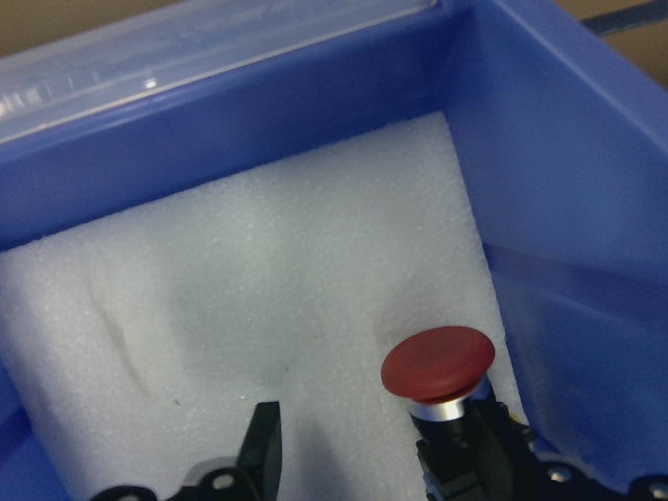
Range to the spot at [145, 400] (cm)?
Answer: approximately 17.3 centimeters
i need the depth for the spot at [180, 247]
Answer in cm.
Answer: approximately 16.9 centimeters
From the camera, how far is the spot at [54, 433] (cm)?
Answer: approximately 17.1 centimeters
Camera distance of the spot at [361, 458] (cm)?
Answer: approximately 18.6 centimeters
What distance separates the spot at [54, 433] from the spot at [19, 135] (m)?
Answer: approximately 0.107 meters
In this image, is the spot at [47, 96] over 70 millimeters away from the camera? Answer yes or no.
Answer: yes
